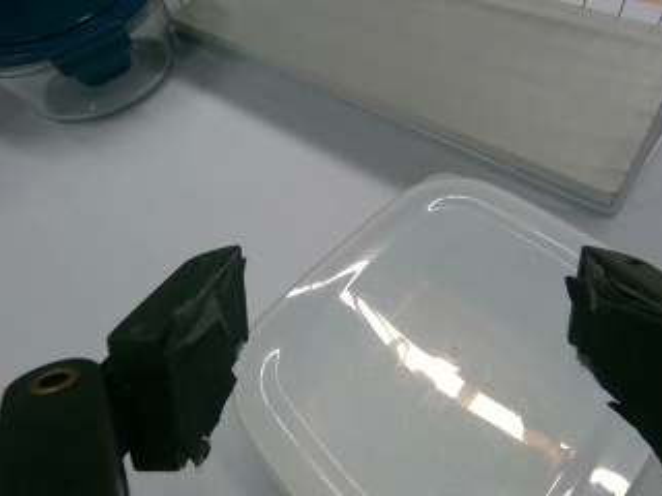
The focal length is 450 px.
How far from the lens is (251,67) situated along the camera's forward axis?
1.188 feet

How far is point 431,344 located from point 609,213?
0.390 feet

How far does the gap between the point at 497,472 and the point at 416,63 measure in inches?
9.87

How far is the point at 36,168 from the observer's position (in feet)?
1.11

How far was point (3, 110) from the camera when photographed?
39.0 centimetres

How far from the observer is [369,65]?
311 mm

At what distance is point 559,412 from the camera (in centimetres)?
17.9

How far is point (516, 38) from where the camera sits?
295 mm

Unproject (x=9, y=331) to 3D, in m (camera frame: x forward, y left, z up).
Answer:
(0.261, 0.175, -0.046)

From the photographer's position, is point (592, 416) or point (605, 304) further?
point (592, 416)

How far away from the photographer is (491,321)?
0.20 meters

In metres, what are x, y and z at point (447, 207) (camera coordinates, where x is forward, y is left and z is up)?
(0.169, -0.045, 0.015)

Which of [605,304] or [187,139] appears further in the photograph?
[187,139]

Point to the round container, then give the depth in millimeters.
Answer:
(65, 50), 301 millimeters

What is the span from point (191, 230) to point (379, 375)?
5.79 inches

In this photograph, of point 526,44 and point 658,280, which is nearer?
point 658,280

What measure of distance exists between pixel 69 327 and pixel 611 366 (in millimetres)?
262

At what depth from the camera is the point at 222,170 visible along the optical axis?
0.30 metres
